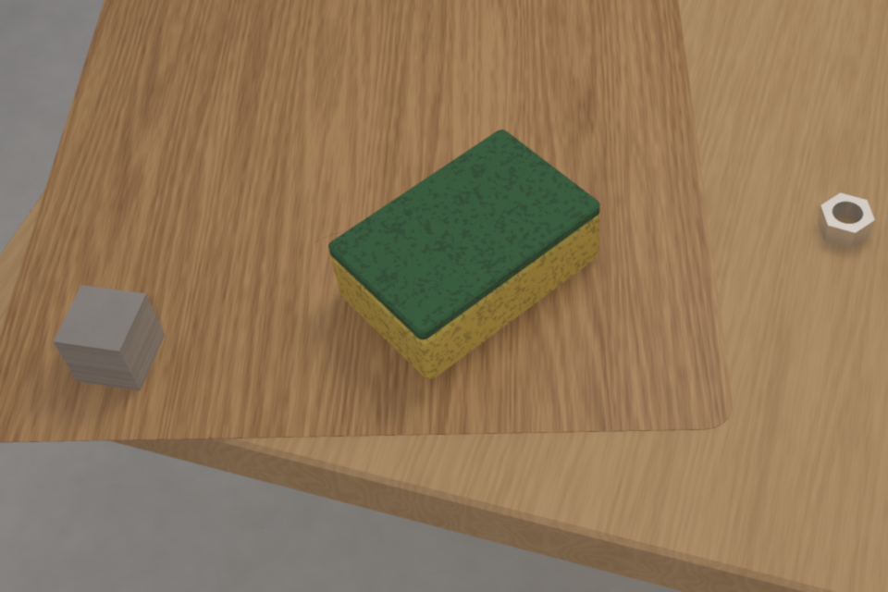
Query: The nut @ (x=849, y=211) further away than the spot at (x=410, y=544)?
Result: no
Query: How far away from the viewer does the spot at (x=498, y=454) sit (millimeters)?
Result: Roughly 455 millimetres.
Query: Depth of the cube @ (x=110, y=338) from the viewer (millimeters)?
Result: Roughly 469 millimetres from the viewpoint.
Query: Please report the distance between the lens and the sponge @ (x=466, y=251). I need it in millimeters.
Result: Roughly 472 millimetres from the viewpoint.
Query: How far into the scene is the spot at (x=132, y=316), counting from the camera (millimeters)?
Result: The depth is 474 millimetres.
Query: Estimate how far from the lens the spot at (x=584, y=215) is. I need it in millimeters.
Result: The depth is 479 millimetres.
